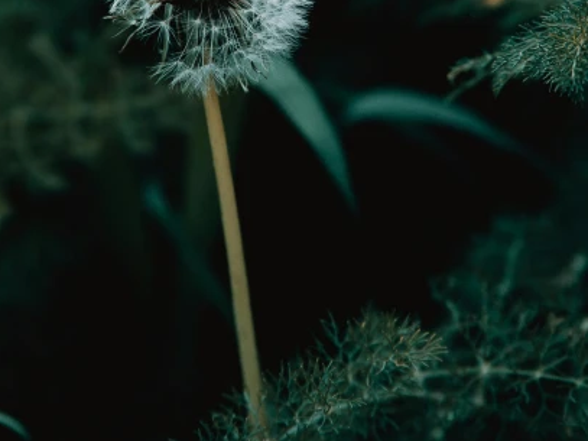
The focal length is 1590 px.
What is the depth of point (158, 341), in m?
0.42
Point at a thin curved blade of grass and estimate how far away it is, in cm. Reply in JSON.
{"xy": [431, 116], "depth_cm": 37.5}
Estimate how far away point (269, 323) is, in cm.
40.5
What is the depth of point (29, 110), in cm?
46.1
